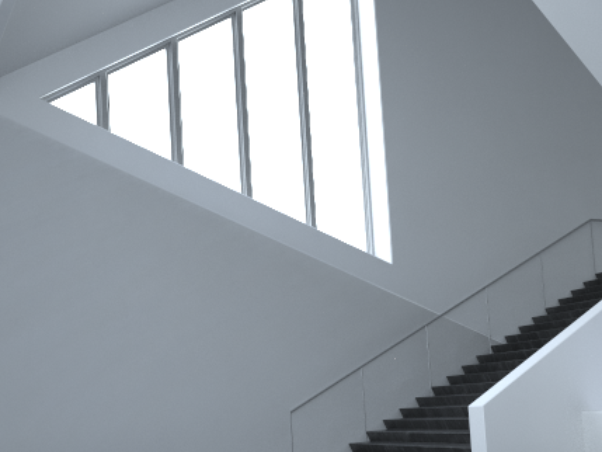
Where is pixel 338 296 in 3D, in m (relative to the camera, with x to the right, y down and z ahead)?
(0.65, 1.20, 21.08)

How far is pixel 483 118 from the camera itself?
2361 cm

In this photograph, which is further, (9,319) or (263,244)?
(263,244)

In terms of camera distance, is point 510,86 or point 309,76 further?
point 510,86

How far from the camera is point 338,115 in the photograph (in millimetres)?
22433

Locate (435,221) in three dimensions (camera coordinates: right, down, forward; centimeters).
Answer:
(246, -9, 2255)

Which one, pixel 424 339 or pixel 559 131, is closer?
pixel 424 339

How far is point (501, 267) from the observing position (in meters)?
23.3

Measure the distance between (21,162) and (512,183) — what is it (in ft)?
32.2

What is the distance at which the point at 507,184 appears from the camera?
23706 mm

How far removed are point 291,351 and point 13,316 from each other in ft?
15.5

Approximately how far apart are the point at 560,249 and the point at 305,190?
5753mm

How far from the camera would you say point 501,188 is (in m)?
23.6

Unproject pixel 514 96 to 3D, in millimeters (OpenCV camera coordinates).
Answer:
(4169, -2536, 24168)

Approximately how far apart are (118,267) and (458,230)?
6907mm

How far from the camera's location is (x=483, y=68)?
2380 cm

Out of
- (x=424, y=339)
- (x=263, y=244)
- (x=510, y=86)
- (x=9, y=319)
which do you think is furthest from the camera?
(x=510, y=86)

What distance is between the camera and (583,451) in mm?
14885

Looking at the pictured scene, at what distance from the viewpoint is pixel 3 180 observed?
18.1m

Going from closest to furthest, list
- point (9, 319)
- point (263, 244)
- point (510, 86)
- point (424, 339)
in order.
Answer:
point (9, 319), point (263, 244), point (424, 339), point (510, 86)

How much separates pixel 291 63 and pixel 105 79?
3.68m

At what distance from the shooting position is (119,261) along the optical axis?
1891cm

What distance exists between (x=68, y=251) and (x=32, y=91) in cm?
240
